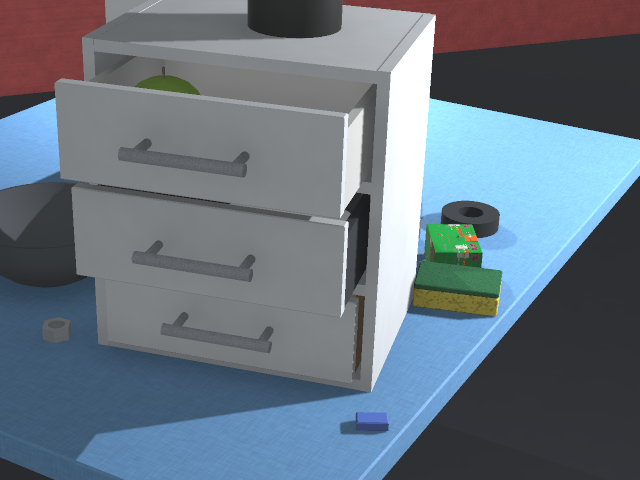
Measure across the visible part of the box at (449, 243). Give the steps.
Real span ≈ 6.4 cm
Endpoints: (425, 242), (479, 246)
Span in pixels = √((479 − 425)² + (246 − 242)²) = 54 px
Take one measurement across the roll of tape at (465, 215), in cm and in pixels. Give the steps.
Real span ≈ 7.2 cm
Endpoints: (443, 208), (498, 226)
Span in pixels = √((498 − 443)² + (226 − 208)²) = 58 px
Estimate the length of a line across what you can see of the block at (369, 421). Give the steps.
Real span ≈ 2.8 cm
Endpoints: (356, 421), (388, 421)
Span in pixels = 388 − 356 = 32 px
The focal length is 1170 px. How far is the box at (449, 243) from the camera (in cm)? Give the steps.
Distance = focal length × real span ÷ span in pixels = 1170 × 6.4 ÷ 54 = 138.7 cm
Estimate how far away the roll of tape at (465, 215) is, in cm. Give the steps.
Distance = focal length × real span ÷ span in pixels = 1170 × 7.2 ÷ 58 = 145.2 cm
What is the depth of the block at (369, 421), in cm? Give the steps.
Distance = focal length × real span ÷ span in pixels = 1170 × 2.8 ÷ 32 = 102.4 cm
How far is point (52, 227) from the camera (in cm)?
134.8
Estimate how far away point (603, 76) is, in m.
4.828
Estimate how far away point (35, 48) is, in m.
4.317
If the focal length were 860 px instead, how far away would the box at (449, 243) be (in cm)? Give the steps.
Distance = focal length × real span ÷ span in pixels = 860 × 6.4 ÷ 54 = 101.9 cm
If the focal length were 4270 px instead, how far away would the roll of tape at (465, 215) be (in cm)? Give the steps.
Distance = focal length × real span ÷ span in pixels = 4270 × 7.2 ÷ 58 = 530.1 cm
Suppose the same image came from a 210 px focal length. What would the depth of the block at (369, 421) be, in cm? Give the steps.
Distance = focal length × real span ÷ span in pixels = 210 × 2.8 ÷ 32 = 18.4 cm
